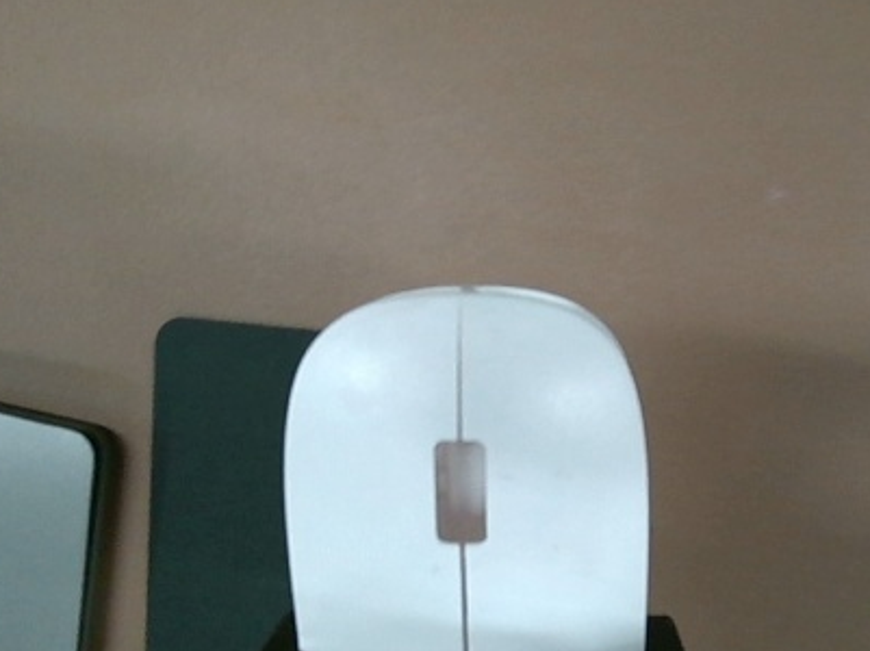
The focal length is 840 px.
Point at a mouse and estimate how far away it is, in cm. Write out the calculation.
Pixel: (467, 452)
Edges: (291, 581), (645, 581)
Size in the image = 645 - 291 = 354 px
Physical size ≈ 5.5 cm
Depth = focal length × physical size / size in the image = 840 × 5.5 / 354 = 13.1 cm
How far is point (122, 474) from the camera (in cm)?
30.2
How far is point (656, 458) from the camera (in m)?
0.273
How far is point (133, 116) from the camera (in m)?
0.285
